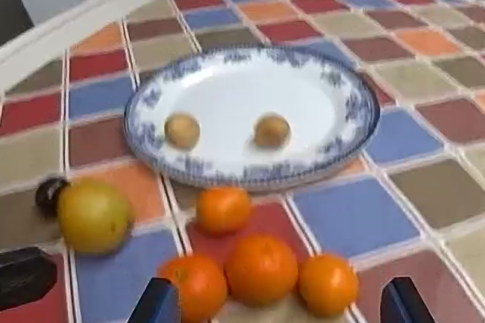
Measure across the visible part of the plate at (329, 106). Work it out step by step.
Actual size ≈ 21.1 cm
Opposite edges: (125, 114), (377, 122)
Apparent size = √((377 - 125)² + (122 - 114)²) = 252 px
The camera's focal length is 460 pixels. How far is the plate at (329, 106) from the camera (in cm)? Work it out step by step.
Depth = focal length × actual size / apparent size = 460 × 21.1 / 252 = 38.5 cm
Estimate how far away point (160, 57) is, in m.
0.484
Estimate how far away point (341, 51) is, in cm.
49.7
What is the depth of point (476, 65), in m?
0.482
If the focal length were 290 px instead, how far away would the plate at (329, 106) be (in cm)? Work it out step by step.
Depth = focal length × actual size / apparent size = 290 × 21.1 / 252 = 24.3 cm
